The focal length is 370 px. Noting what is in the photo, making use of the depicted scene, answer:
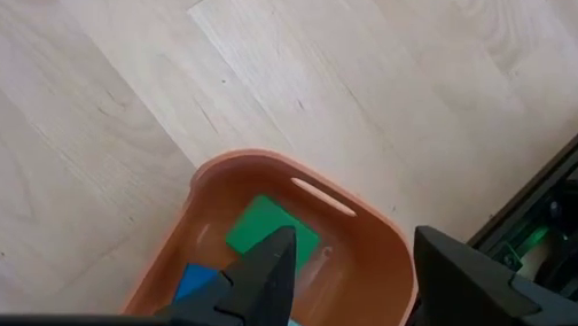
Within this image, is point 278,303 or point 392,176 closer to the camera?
point 278,303

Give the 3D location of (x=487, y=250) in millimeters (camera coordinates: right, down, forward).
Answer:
(115, 51, 203)

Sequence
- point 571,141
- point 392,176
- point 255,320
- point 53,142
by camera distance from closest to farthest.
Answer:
point 255,320
point 53,142
point 392,176
point 571,141

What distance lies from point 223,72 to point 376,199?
11.0cm

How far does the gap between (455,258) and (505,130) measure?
187mm

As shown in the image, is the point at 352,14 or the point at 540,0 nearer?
the point at 352,14

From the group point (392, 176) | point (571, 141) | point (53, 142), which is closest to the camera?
point (53, 142)

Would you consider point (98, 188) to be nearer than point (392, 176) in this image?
Yes

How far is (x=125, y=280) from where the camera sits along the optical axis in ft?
0.620

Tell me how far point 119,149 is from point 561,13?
0.291 m

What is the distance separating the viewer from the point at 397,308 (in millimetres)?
155

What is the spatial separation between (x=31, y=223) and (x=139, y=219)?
0.155ft

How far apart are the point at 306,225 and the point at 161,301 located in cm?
8.2

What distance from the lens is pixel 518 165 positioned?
0.228 meters

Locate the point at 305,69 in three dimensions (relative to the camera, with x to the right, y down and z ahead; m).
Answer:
(0.010, -0.052, 0.210)

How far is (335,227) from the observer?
203 mm

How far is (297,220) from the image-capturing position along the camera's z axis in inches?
7.70

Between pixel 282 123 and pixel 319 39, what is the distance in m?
0.053

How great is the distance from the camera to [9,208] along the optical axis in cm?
18.4

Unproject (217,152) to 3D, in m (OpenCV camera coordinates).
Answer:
(-0.037, -0.006, 0.200)

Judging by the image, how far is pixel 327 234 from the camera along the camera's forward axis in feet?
0.670

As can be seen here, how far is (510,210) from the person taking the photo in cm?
21.9

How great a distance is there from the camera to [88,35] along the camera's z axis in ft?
0.635
